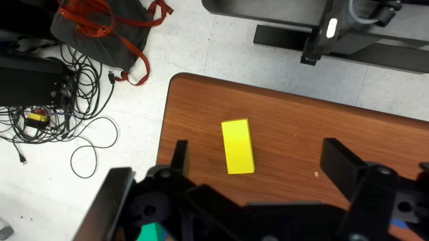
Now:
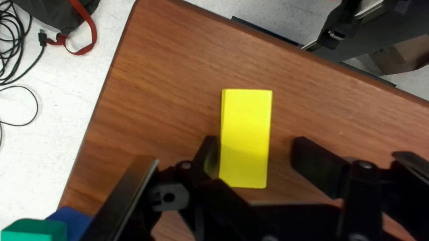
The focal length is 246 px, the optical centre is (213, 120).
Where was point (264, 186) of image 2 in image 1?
[253, 171]
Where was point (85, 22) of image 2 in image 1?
[139, 58]
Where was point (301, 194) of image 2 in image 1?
[277, 173]
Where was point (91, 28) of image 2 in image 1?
[144, 62]
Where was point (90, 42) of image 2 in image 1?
[145, 73]
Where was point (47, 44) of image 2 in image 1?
[115, 81]
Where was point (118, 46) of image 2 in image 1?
[165, 107]
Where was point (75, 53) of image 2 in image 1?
[136, 84]
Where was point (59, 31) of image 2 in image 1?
[122, 70]
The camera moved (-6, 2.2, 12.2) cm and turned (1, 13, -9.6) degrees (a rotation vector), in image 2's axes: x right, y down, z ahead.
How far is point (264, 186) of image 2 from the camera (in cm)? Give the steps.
Same point in image 1: (253, 171)
Lens distortion: small
Without the rotation = (253, 171) rotated by (-1, -13, 9.6) degrees = (188, 176)
Shift in x = 188 - 264 = -76 px
Pixels from centre = 188 - 213 = -25 px
Depth = (focal length * move right - pixels from centre * move ahead) / shift = (246 * (-6) - (-25) * 12.2) / (-76) = (-1476 - (-305)) / (-76) = -1171 / (-76) = 15.4 cm
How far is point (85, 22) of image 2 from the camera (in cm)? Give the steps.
Same point in image 1: (139, 58)
Lens distortion: small
Without the rotation = (139, 58) rotated by (-1, -13, 9.6) degrees = (86, 39)
Shift in y = 39 - 22 = 17 px
Pixels from centre = 39 - 120 = -81 px
Depth = (focal length * move down - pixels from centre * move ahead) / shift = (246 * 2.2 - (-81) * 12.2) / 17 = (541.2 - (-988.2)) / 17 = 1529.4 / 17 = 90.0 cm
